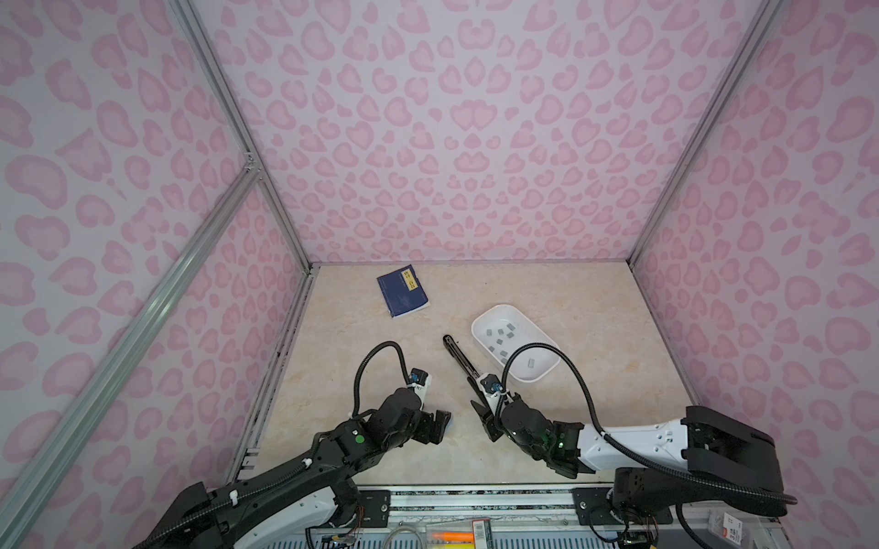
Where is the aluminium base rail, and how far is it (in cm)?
(561, 500), 76.5 cm
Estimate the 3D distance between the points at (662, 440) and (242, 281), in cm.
99.9
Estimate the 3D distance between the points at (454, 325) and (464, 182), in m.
0.44
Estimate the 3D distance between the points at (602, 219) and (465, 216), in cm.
45.4
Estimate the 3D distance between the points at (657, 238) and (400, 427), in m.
1.02
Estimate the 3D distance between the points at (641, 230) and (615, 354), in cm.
45.8
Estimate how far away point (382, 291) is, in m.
1.15
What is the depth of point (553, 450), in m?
0.62
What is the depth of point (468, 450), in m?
0.83
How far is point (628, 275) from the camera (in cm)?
120.9
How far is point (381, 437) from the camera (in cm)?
61.3
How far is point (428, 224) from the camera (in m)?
1.15
